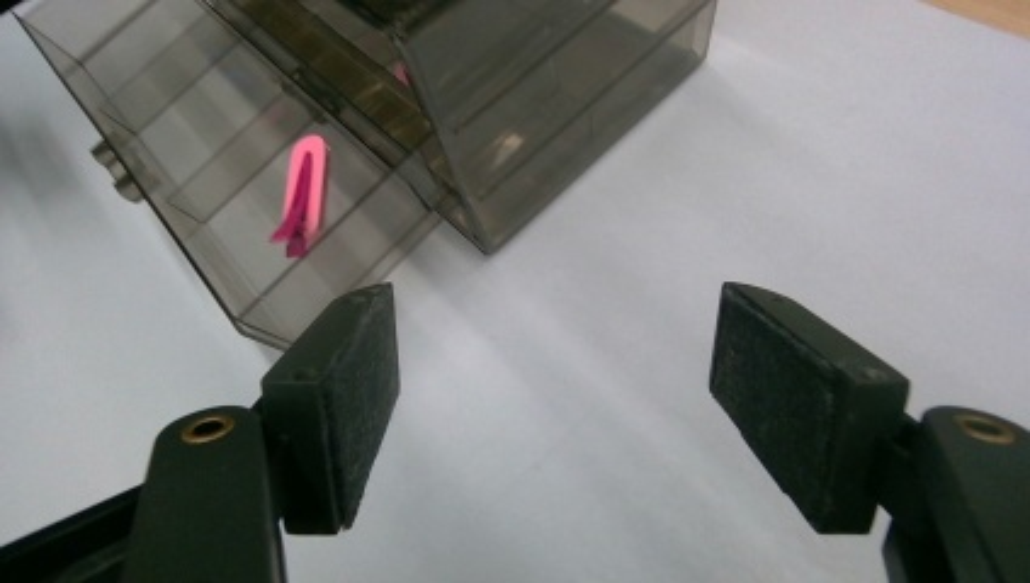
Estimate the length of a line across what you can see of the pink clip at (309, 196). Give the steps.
Physical size ≈ 1.6 cm
Edges: (284, 191), (325, 200)
Size in pixels = √((325 − 284)² + (200 − 191)²) = 42 px
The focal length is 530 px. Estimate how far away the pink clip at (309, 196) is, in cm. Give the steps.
Depth = focal length × physical size / size in pixels = 530 × 1.6 / 42 = 20.2 cm
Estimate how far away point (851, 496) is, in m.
0.071
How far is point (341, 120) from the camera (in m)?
0.256
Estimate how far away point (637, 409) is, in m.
0.177
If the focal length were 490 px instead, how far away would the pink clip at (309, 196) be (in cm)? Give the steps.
Depth = focal length × physical size / size in pixels = 490 × 1.6 / 42 = 18.7 cm
